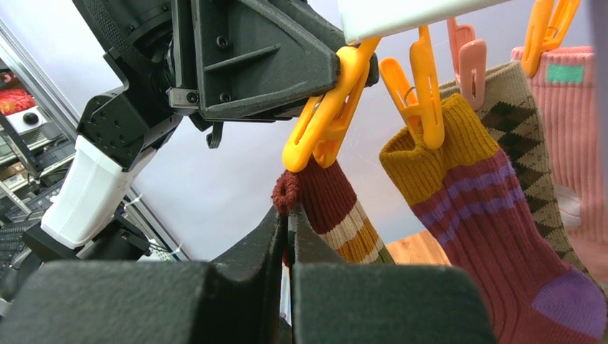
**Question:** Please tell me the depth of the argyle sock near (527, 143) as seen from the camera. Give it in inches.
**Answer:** About 7.4 inches

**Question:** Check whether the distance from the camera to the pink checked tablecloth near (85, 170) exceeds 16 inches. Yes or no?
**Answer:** Pink checked tablecloth not found

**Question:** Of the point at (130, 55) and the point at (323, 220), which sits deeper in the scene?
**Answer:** The point at (130, 55)

